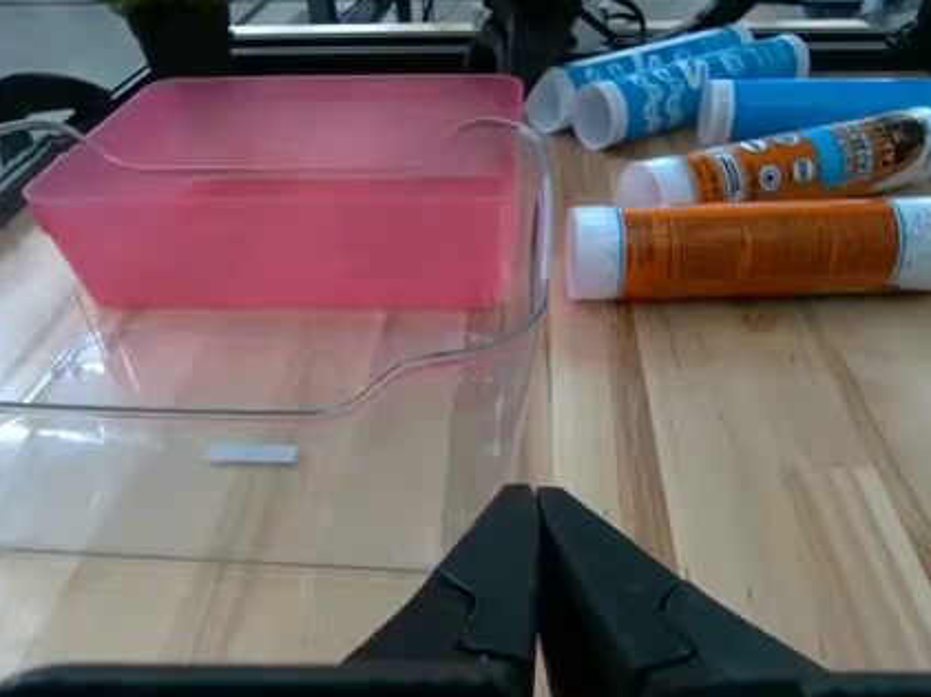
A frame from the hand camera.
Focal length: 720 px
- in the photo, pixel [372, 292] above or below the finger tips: Above
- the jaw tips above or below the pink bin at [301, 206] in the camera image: Below
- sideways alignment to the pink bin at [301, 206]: Left: 0.099 m
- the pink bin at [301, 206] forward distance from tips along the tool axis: 0.269 m
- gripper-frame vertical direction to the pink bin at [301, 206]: Up
